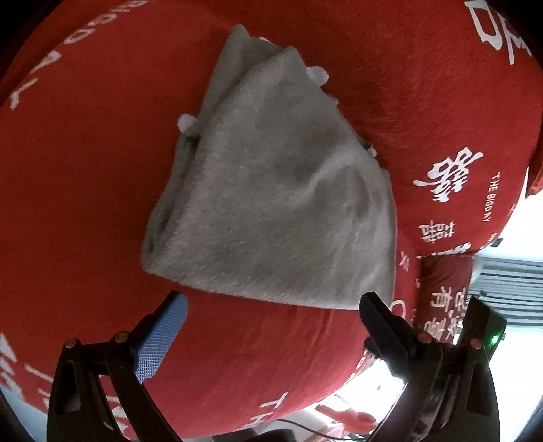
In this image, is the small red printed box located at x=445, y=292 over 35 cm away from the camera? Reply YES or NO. YES.
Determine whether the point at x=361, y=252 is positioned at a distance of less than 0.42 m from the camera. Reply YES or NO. YES.
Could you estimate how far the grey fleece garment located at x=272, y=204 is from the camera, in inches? Roughly 6.7 in.
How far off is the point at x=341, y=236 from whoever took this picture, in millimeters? Roughly 253 mm.
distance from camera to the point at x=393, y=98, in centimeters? Roughly 25.5 cm.
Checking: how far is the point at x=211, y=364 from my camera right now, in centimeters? Roughly 13.5 cm.
